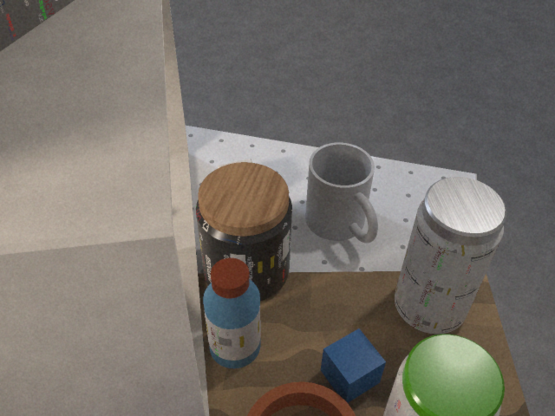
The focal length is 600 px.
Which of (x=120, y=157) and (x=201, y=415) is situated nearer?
(x=120, y=157)

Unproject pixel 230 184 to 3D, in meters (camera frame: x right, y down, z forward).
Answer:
(-0.041, -0.021, 0.534)

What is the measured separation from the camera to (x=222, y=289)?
1.525 ft

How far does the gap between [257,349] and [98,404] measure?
193mm

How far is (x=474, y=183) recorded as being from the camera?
495 mm

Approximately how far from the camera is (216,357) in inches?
21.13

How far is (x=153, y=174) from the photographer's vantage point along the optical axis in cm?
29.7

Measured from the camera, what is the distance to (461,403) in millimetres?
397

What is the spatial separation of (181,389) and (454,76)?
82.59 inches

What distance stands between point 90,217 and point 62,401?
14.6 cm

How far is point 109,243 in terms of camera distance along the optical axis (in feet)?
0.878

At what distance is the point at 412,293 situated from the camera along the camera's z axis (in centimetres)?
53.6

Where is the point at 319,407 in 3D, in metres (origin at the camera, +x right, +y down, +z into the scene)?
(0.036, 0.170, 0.512)

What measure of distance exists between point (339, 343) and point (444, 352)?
11.3cm

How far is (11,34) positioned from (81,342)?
0.188 meters

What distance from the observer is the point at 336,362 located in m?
0.502

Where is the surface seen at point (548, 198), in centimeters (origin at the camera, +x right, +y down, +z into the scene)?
(83.6, -3.1, 182.5)

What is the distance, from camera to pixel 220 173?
54.2 cm

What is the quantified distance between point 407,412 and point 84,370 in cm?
21.5
